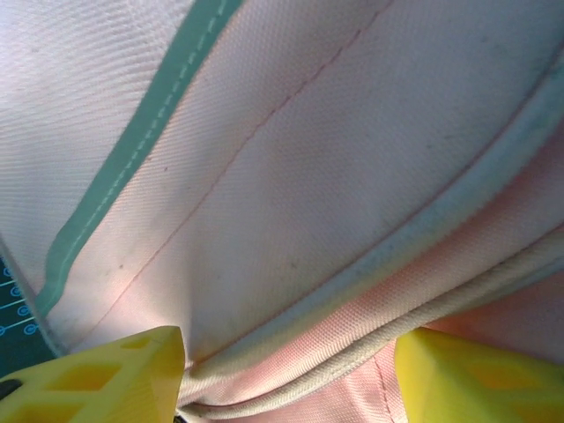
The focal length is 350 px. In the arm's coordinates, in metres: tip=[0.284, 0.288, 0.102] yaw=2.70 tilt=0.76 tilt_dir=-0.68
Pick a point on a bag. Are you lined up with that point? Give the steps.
Bag: pixel (308, 132)
Spot straight below the gripper: (288, 343)
Error right in the picture ≈ 0.005 m
Error up in the picture ≈ 0.055 m
Picture right, in the arm's axes = (cos(yaw), sin(yaw)) = (cos(2.70), sin(2.70)) = (-0.904, 0.427)
Picture up, in the arm's axes = (-sin(yaw), cos(yaw)) = (-0.427, -0.904)
Move = error right · picture right + error up · picture up = 0.005 · (-0.904, 0.427) + 0.055 · (-0.427, -0.904) = (-0.028, -0.048) m
Target = tip + move = (0.284, 0.288) + (-0.028, -0.048) = (0.256, 0.240) m
Distance to move = √((-0.028)² + (-0.048)²) = 0.056 m
Lined up (within 0.02 m)? 0.056 ≥ 0.02, so no
